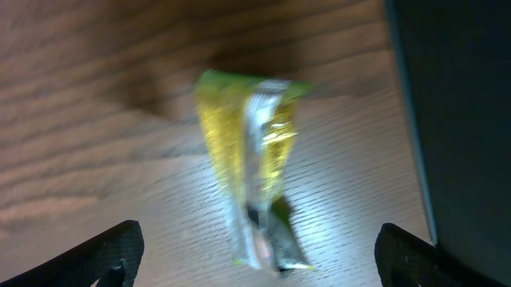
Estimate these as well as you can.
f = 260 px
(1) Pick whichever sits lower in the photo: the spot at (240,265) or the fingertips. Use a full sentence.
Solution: The spot at (240,265) is lower in the photo.
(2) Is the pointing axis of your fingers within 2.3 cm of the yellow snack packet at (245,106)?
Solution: No
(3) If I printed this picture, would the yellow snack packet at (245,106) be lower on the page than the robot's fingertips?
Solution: No.
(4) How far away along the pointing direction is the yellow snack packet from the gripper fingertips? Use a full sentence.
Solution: In the gripper's forward direction, the gap from the tips to the yellow snack packet measures 3.7 cm.
